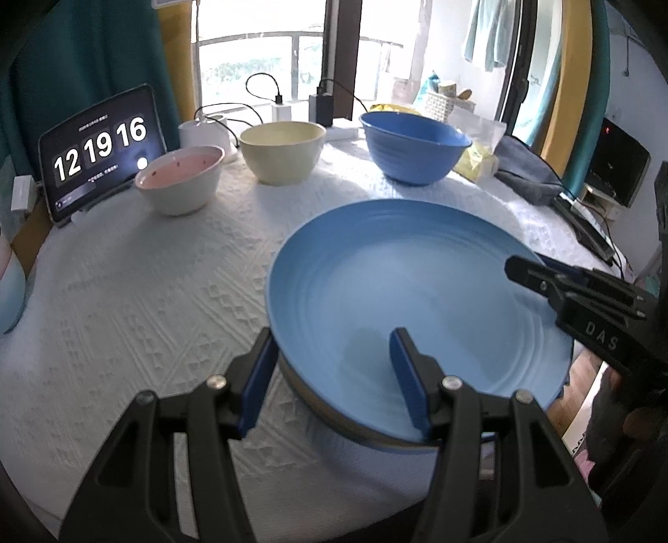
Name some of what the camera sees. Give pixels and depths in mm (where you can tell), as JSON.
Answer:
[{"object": "big blue bowl", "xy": [413, 145], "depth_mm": 265}, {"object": "beige plate", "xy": [334, 418], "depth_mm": 84}, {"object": "pink bowl", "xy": [180, 179]}, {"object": "large blue plate", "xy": [397, 283], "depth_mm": 167}, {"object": "cream bowl", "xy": [284, 150], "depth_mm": 271}, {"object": "tablet clock", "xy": [100, 145]}]

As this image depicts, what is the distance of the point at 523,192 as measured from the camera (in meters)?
0.36

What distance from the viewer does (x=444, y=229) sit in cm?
19.7

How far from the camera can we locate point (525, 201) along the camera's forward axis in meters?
0.35

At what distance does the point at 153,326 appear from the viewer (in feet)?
0.56

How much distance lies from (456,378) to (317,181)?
309mm

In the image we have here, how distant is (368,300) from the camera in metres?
0.15

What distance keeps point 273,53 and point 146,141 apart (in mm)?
1740

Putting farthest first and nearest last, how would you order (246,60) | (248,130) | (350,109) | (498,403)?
(246,60) > (350,109) > (248,130) > (498,403)

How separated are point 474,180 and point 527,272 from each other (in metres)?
0.30

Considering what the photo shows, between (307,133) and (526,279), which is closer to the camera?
(526,279)

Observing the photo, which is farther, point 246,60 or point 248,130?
point 246,60

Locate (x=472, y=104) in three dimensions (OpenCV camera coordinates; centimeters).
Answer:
(33.8, -39.7, 45.2)

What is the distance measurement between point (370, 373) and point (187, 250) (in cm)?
21.2

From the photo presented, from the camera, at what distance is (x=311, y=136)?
0.34 meters

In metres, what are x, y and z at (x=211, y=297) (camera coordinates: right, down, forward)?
(-0.101, 0.023, 0.196)

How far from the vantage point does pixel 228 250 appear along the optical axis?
0.24 meters

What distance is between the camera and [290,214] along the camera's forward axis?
28.0 centimetres
